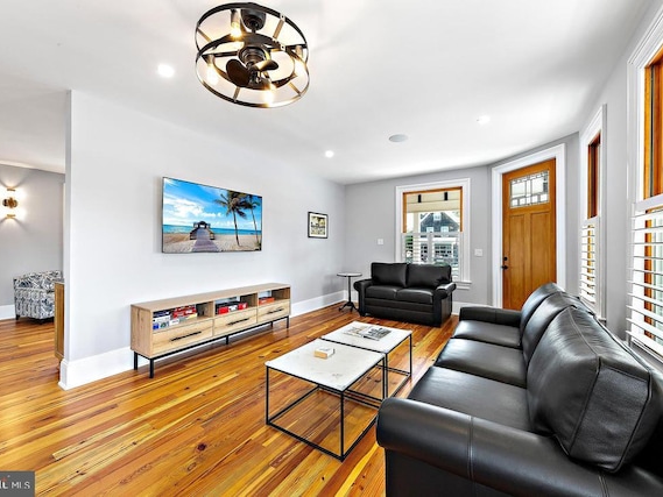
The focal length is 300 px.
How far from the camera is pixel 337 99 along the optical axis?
8.93 ft

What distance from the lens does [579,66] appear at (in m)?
2.28

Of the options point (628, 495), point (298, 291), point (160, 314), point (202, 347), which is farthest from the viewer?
point (298, 291)

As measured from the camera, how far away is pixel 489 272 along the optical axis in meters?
4.93

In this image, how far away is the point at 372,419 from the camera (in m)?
2.08

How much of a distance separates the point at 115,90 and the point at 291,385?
9.67ft

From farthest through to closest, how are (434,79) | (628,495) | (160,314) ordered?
(160,314), (434,79), (628,495)

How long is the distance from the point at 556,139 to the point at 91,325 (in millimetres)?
5509

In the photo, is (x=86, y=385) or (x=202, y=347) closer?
(x=86, y=385)

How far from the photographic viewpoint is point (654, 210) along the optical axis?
5.37ft

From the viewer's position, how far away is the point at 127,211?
2.92 meters

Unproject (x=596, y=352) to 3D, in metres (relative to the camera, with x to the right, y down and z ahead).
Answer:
(0.92, 0.36, 1.05)

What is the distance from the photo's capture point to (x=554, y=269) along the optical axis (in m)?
4.02

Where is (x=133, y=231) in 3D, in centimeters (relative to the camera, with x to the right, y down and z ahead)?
(-199, -17, 296)

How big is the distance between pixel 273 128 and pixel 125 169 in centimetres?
157

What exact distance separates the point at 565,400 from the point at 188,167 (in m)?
3.74

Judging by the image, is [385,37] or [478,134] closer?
[385,37]

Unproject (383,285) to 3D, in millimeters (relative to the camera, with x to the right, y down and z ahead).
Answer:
(898, 644, 5126)

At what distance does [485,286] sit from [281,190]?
373 centimetres

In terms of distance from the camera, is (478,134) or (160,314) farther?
(478,134)

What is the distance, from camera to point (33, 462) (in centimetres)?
164

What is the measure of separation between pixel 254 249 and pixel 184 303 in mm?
1374

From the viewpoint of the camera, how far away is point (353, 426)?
2003mm
